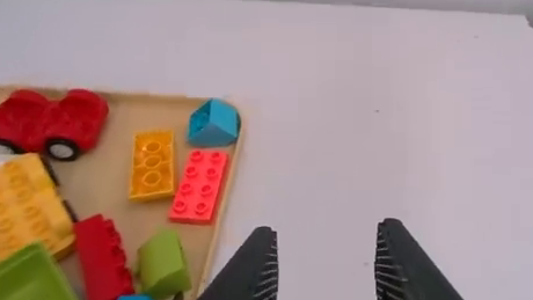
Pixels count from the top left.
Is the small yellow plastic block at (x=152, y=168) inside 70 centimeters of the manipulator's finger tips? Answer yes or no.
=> yes
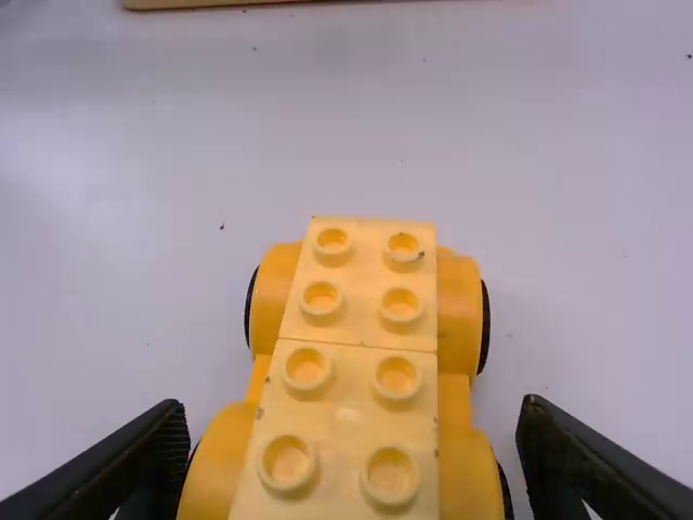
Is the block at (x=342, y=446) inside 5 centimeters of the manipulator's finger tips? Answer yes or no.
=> yes
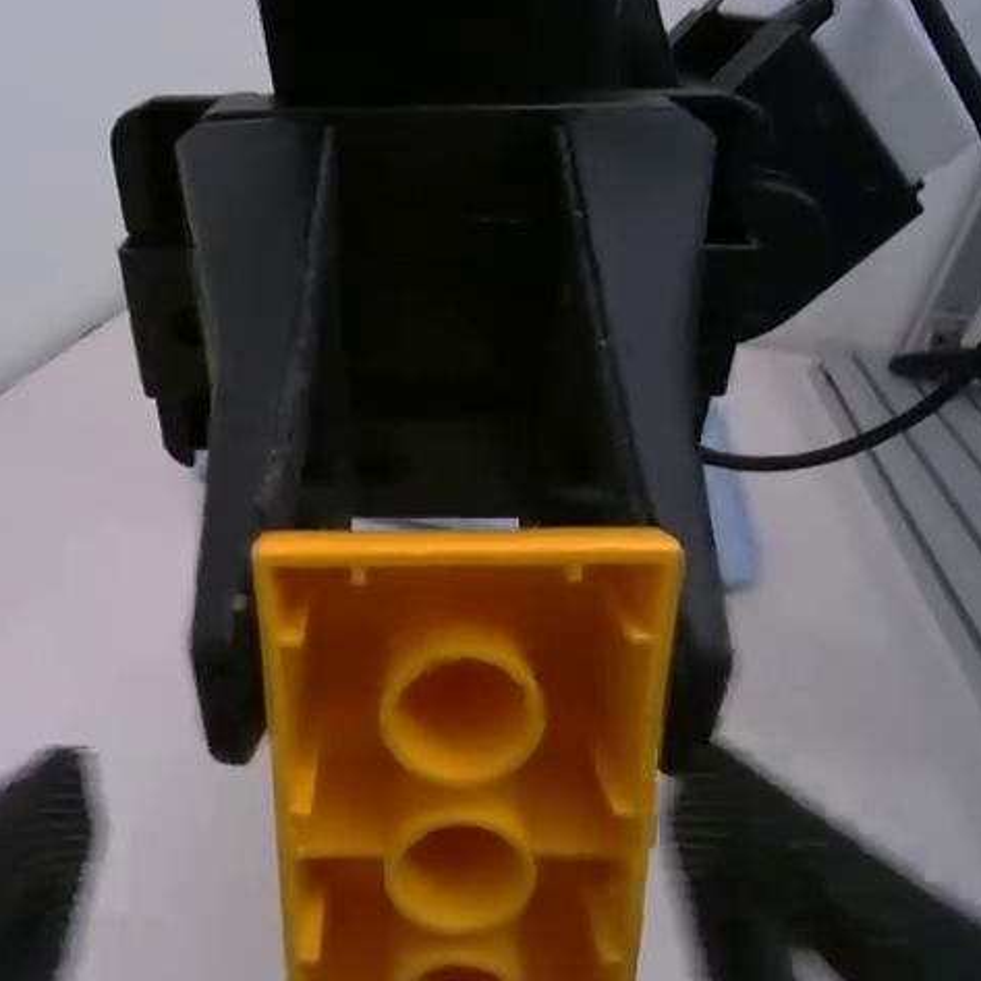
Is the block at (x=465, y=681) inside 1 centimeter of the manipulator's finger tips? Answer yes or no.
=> no
